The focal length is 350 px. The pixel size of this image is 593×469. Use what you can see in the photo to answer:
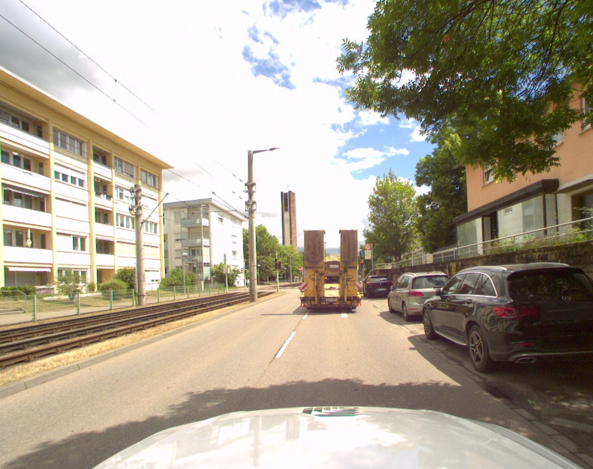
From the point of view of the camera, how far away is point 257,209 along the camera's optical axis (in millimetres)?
22701

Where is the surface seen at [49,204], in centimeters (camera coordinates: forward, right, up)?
(2755, -1785, 200)

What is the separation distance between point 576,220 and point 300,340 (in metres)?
11.0

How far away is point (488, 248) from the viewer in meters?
10.6

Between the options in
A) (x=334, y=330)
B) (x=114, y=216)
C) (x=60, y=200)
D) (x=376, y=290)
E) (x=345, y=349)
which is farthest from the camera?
(x=114, y=216)

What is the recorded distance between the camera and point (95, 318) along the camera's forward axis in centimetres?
1684

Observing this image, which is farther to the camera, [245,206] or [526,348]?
[245,206]

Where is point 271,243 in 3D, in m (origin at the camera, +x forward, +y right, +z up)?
(75.77, -4.98, -2.07)

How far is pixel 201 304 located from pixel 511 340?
22106 millimetres

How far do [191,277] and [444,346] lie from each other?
114 ft

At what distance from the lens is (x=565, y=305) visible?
4.30 metres

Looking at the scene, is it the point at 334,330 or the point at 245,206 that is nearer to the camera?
the point at 334,330

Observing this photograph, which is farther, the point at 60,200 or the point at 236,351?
the point at 60,200

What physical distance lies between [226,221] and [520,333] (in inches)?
2301

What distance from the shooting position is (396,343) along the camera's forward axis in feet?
24.7

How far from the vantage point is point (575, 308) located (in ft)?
14.1

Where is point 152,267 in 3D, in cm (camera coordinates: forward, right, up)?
(3889, -1535, -369)

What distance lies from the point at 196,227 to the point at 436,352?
53.8 meters

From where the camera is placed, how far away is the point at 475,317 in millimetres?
5073

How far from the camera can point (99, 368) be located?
606cm

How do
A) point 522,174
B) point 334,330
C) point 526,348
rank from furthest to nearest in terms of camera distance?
point 334,330
point 522,174
point 526,348

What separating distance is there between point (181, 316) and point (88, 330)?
12.6 feet

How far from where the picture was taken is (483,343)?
4817 millimetres
